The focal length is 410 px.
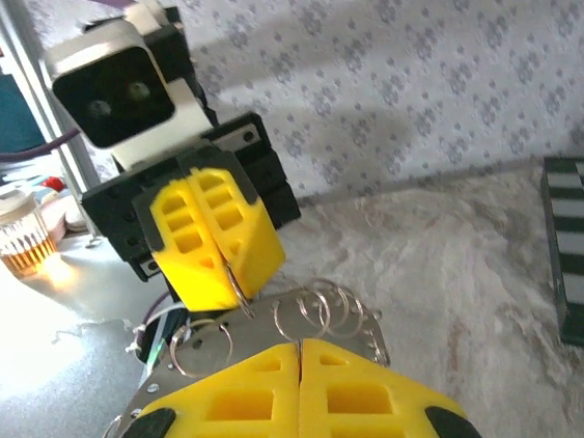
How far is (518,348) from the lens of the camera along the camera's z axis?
1.288ft

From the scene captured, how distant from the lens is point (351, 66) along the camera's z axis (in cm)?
64.9

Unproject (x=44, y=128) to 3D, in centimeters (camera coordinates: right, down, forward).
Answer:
(-39.5, -14.5, 63.9)

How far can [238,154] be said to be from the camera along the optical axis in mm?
224

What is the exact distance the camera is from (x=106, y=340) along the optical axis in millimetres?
496

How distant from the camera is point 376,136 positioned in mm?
710

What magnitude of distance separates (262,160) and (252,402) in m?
0.167

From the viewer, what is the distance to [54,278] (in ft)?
2.082

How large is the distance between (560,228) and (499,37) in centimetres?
34.8

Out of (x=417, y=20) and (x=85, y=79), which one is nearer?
(x=85, y=79)

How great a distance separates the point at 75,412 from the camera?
413 mm

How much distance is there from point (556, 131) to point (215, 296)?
79.2 centimetres

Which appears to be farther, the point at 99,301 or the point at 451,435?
the point at 99,301

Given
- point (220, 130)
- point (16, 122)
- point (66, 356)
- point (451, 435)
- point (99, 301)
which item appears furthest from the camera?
point (16, 122)

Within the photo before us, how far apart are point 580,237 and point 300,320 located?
0.439 meters

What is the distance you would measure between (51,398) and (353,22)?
0.633 m

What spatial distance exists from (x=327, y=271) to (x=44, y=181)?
755mm

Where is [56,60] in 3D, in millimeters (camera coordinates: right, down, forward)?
(-93, -62, 158)

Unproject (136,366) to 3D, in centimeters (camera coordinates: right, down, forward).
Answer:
(-17.3, 16.4, 45.3)

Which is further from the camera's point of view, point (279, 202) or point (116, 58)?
point (279, 202)

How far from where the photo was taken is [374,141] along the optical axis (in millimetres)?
715

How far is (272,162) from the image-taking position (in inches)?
9.04

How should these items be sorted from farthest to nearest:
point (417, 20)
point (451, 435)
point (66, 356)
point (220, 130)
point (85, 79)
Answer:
point (417, 20)
point (66, 356)
point (220, 130)
point (85, 79)
point (451, 435)
